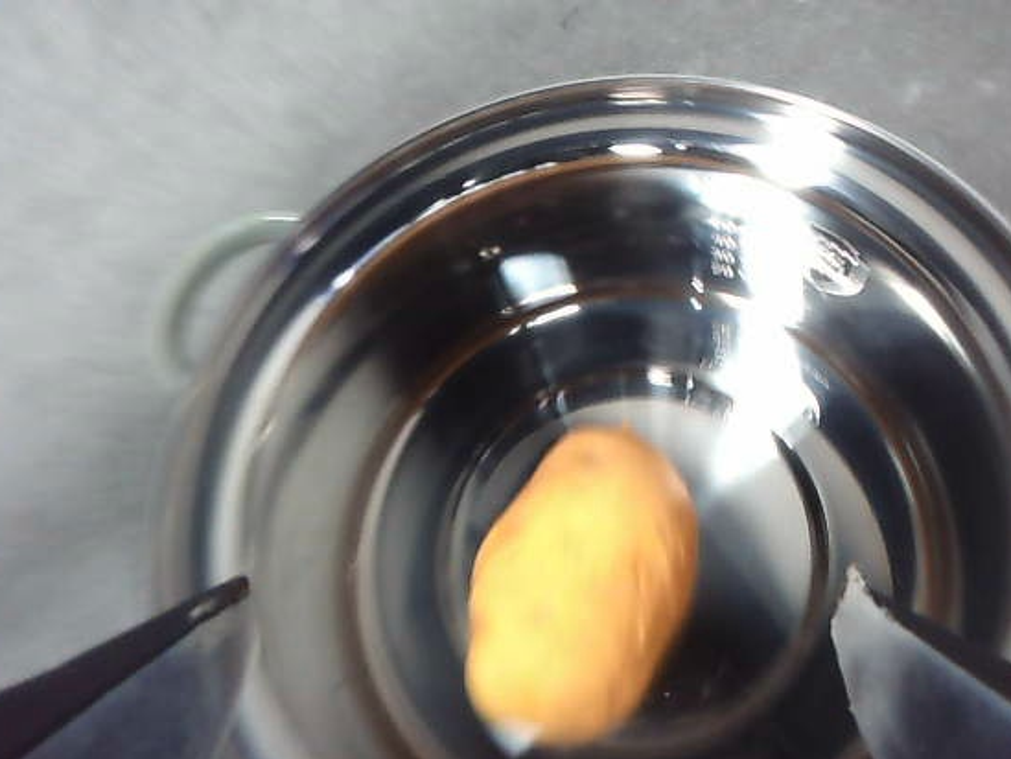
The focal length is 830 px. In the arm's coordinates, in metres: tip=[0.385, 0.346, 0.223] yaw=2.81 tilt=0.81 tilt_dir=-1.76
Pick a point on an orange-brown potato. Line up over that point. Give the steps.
Orange-brown potato: pixel (581, 581)
Spot straight below the gripper: (598, 685)
Error right in the picture ≈ -0.004 m
Error up in the picture ≈ 0.027 m
Picture right, in the arm's axes = (cos(yaw), sin(yaw)) = (cos(2.81), sin(2.81)) = (-0.946, 0.326)
Picture up, in the arm's axes = (-sin(yaw), cos(yaw)) = (-0.326, -0.946)
Move = error right × picture right + error up × picture up = -0.004 × (-0.946, 0.326) + 0.027 × (-0.326, -0.946) = (-0.005, -0.027) m
Target = tip + move = (0.385, 0.346) + (-0.005, -0.027) = (0.380, 0.319) m
Length of the move = √((-0.005)² + (-0.027)²) = 0.027 m
Lined up to begin with (within 0.02 m)? 0.027 ≥ 0.02, so no
